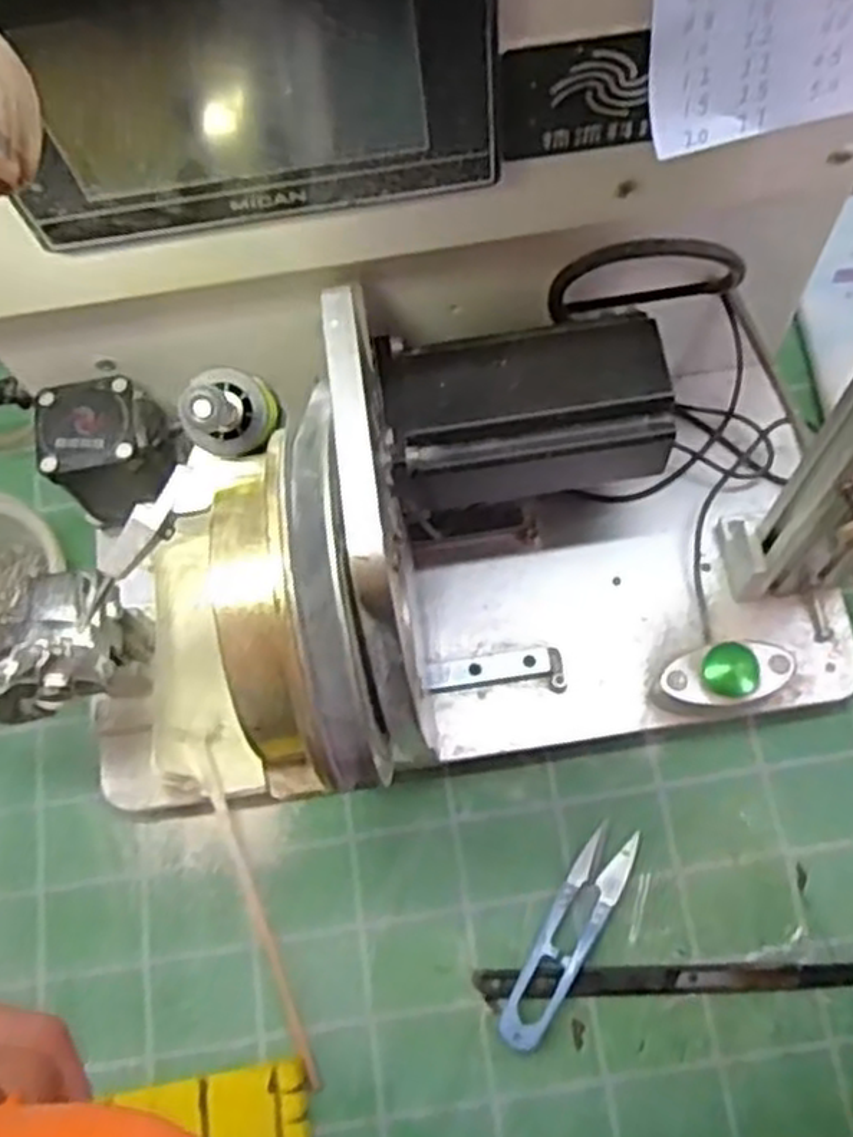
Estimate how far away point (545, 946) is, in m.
0.421
